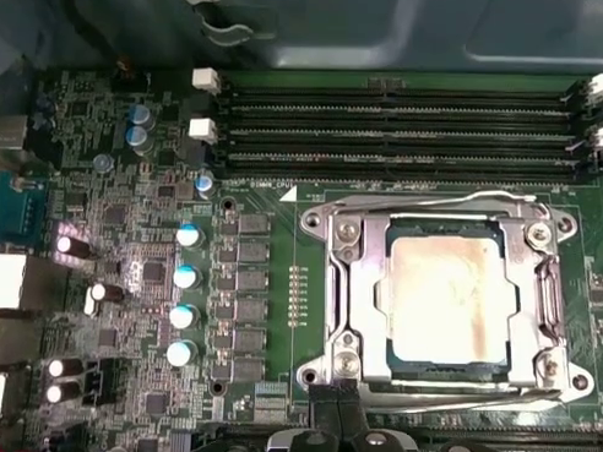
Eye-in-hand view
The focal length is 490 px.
Checking: how far is the surface at column 93, row 50 from my camera right now, in m? Answer in JSON.
Answer: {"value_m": 0.181}
Camera distance of the surface at column 206, row 408, in m? Answer in JSON.
Answer: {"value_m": 0.169}
Say the depth of the surface at column 286, row 244. [m] Answer in JSON.
Answer: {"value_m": 0.180}
Find the distance between the surface at column 177, row 6 and the camera. [m] Answer in JSON.
Answer: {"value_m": 0.162}
What's the distance to the surface at column 409, row 169 from the camera position, in m? Answer in JSON.
Answer: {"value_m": 0.183}
Using depth, how far is the surface at column 286, row 244 from the surface at column 311, row 245, in m? Answer in JSON.
Answer: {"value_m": 0.009}
